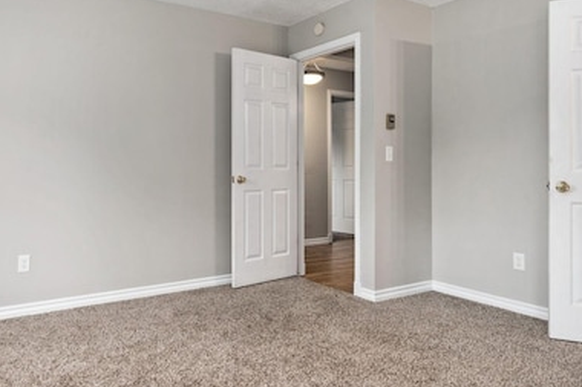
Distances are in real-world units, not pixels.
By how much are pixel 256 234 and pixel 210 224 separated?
416 mm

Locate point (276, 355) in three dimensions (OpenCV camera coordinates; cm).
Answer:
(-10, 89, 255)

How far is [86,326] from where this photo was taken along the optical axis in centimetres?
281

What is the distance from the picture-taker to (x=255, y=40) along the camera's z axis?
417 centimetres

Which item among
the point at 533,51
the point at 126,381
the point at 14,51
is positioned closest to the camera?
the point at 126,381

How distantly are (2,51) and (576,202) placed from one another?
3.83 meters

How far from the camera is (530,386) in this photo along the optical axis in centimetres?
239

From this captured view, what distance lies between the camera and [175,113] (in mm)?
3654

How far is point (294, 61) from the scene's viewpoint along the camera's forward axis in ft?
13.9

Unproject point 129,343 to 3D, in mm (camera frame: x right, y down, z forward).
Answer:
(-966, 889, 2598)

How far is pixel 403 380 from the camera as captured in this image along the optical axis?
235 cm

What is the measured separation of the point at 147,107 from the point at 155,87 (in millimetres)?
183

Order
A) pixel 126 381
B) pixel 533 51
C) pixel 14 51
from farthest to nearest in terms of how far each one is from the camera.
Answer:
pixel 533 51
pixel 14 51
pixel 126 381

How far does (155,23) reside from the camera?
350 centimetres

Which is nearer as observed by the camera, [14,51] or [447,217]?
[14,51]

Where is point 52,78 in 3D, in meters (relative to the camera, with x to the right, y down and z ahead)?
(-1.73, -0.83, 2.99)

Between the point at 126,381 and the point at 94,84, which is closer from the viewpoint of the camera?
the point at 126,381

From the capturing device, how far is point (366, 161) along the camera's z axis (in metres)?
3.75

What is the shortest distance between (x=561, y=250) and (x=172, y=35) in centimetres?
315

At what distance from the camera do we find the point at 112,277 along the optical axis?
336 cm

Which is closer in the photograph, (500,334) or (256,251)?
(500,334)

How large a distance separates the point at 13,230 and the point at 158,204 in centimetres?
111

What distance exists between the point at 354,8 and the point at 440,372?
2.75 meters
